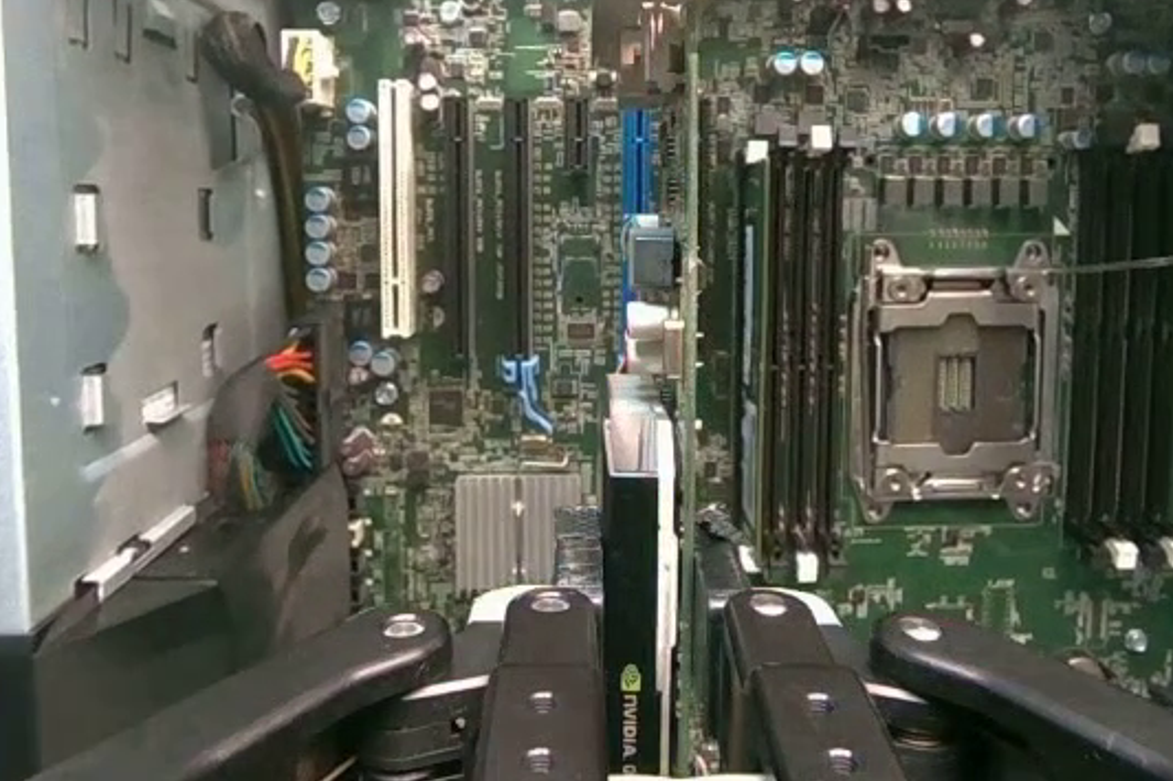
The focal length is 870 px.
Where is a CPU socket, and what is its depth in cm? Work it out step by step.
Pixel: (954, 344)
Edges: (954, 267), (954, 500)
Size in the image = 500 - 267 = 233 px
Real size ≈ 8.4 cm
Depth = focal length · real size / size in the image = 870 · 8.4 / 233 = 31.4 cm
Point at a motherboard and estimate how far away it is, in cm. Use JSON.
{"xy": [940, 201], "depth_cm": 30.4}
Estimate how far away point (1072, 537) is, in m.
0.317
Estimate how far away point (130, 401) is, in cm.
20.0
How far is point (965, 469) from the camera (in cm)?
31.0
